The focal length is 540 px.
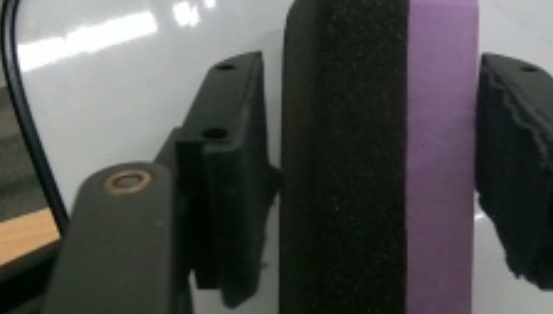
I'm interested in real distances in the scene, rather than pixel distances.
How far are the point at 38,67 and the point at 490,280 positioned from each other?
0.127 meters

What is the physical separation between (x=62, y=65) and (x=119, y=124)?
1.8 cm

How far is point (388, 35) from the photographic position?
9.8 centimetres

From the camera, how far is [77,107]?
12.9 centimetres

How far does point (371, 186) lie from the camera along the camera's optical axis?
0.318 feet

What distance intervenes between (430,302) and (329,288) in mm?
20

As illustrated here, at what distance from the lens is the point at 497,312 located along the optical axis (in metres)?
0.146

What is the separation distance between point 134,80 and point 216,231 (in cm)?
5.8

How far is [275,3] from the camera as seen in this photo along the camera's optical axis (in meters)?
0.133

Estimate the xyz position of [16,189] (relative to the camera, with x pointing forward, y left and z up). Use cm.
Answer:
(141.5, 64.2, -7.9)

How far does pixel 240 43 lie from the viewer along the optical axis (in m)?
0.133

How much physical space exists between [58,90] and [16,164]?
1484mm

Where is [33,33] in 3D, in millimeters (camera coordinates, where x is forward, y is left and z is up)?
(127, 54, 28)

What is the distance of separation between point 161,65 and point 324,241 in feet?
0.200

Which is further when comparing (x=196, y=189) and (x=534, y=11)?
(x=534, y=11)

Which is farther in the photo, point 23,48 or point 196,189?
point 23,48

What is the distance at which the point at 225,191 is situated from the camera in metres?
0.084

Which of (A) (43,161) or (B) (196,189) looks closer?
(B) (196,189)

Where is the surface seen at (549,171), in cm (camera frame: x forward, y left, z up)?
(7.6, -4.1, -0.2)

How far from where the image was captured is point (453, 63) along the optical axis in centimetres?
10.0

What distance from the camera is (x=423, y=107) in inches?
3.90
